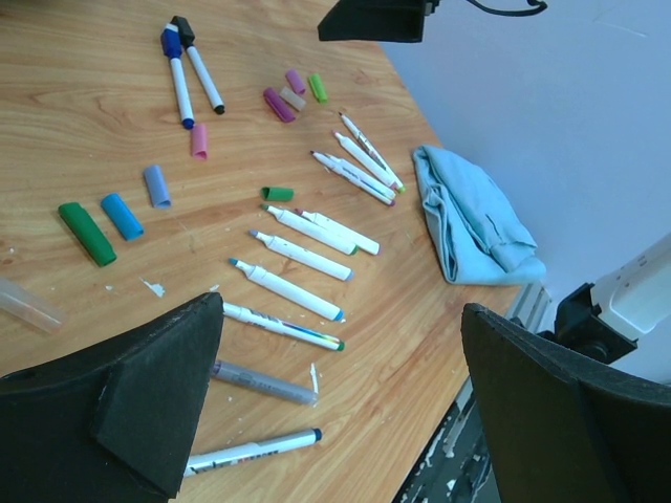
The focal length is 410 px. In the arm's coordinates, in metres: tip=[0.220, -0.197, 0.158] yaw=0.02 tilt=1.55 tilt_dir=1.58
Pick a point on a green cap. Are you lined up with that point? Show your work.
Green cap: at (80, 222)
Spot straight below the gripper: (174, 405)
Gap right in the picture ≈ -0.088 m
Gap up in the picture ≈ 0.083 m
Picture right, in the arm's axes = (cos(yaw), sin(yaw)) = (cos(0.02), sin(0.02)) = (1.000, 0.020)
Picture up, in the arm's axes = (-sin(yaw), cos(yaw)) = (-0.020, 1.000)
Move = gap right * picture right + gap up * picture up = -0.088 * (1.000, 0.020) + 0.083 * (-0.020, 1.000) = (-0.090, 0.081) m
New position = tip + move = (0.220, -0.197) + (-0.090, 0.081) = (0.130, -0.116) m
Distance to move = sqrt((-0.090)^2 + 0.081^2) = 0.121 m
Lined up (within 0.02 m)? 0.121 >= 0.02, so no
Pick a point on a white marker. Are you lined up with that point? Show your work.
White marker: at (255, 272)
Spot straight below the gripper: (174, 405)
Gap right in the picture ≈ 0.030 m
Gap up in the picture ≈ 0.107 m
Picture right, in the arm's axes = (cos(yaw), sin(yaw)) = (cos(0.02), sin(0.02)) = (1.000, 0.020)
Picture up, in the arm's axes = (-sin(yaw), cos(yaw)) = (-0.020, 1.000)
Move = gap right * picture right + gap up * picture up = 0.030 * (1.000, 0.020) + 0.107 * (-0.020, 1.000) = (0.028, 0.108) m
New position = tip + move = (0.220, -0.197) + (0.028, 0.108) = (0.248, -0.089) m
Distance to move = sqrt(0.028^2 + 0.108^2) = 0.112 m
Lined up (within 0.02 m)? 0.112 >= 0.02, so no
